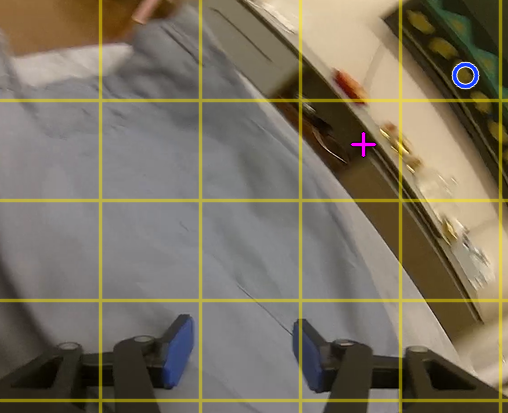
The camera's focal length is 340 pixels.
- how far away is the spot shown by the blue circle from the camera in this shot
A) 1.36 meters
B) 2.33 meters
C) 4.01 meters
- A
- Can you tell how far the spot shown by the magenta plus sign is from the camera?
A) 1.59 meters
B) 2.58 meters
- A
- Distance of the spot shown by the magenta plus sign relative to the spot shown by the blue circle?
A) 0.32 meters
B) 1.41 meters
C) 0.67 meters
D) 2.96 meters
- C
